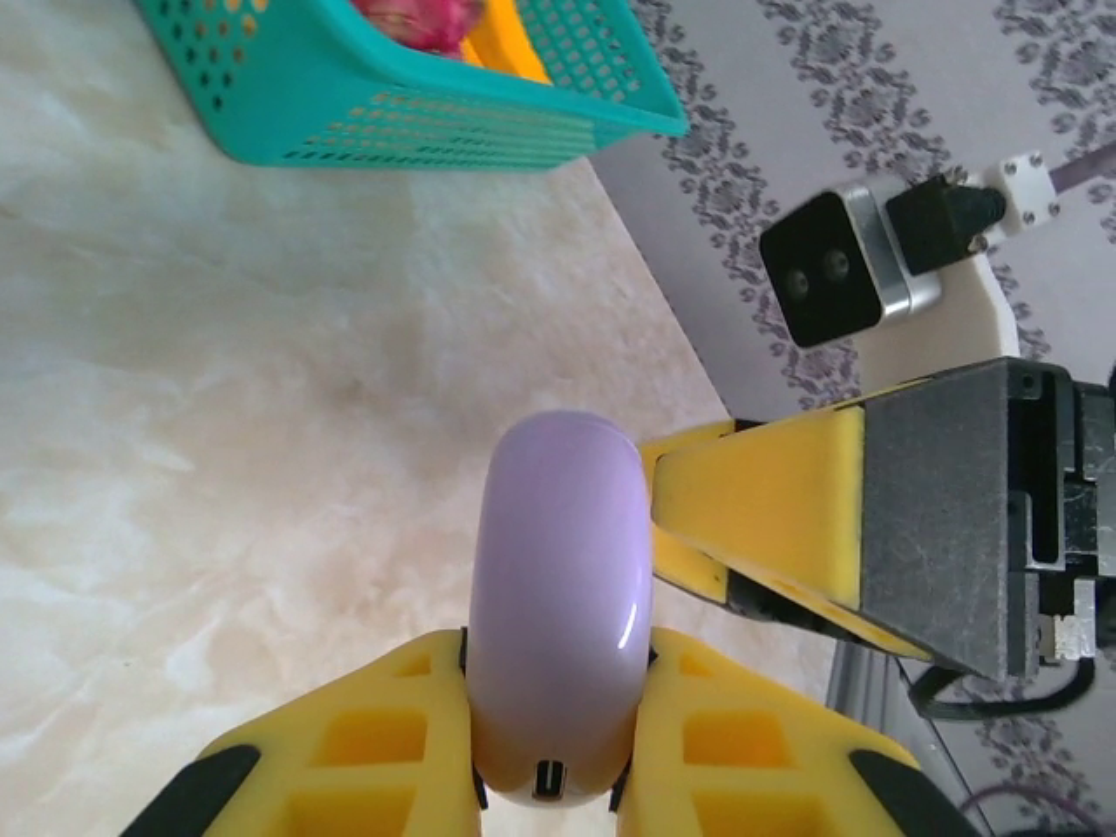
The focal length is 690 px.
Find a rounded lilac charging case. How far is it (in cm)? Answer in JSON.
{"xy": [558, 611], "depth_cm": 6.9}
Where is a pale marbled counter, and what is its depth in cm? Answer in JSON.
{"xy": [229, 401], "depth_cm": 24.4}
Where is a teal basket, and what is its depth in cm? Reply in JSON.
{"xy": [403, 122], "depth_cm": 29.6}
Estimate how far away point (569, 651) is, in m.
0.07
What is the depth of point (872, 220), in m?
0.19
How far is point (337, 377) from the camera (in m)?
0.29
